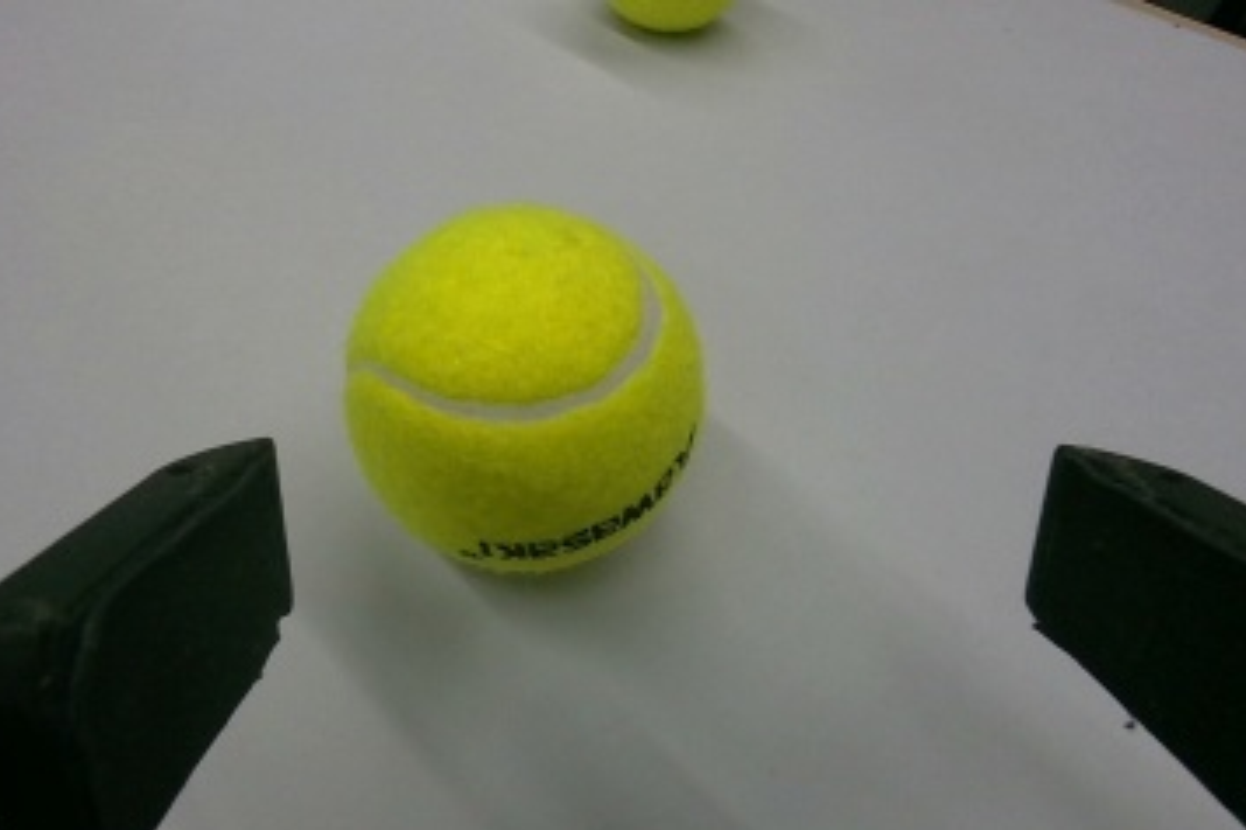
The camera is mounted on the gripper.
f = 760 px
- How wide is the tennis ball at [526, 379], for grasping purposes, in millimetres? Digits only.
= 59
